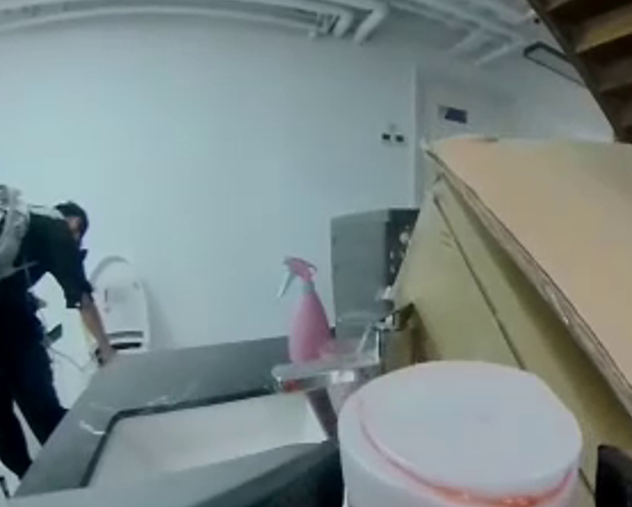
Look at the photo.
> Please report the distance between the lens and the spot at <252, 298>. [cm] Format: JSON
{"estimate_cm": 241.6}
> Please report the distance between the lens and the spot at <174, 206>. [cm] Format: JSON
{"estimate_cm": 228.9}
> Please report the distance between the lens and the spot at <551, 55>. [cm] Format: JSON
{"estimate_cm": 226.4}
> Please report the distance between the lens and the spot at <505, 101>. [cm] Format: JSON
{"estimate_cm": 285.5}
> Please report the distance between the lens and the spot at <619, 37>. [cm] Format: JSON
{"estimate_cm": 107.7}
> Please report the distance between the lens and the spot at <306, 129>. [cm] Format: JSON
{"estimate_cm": 246.9}
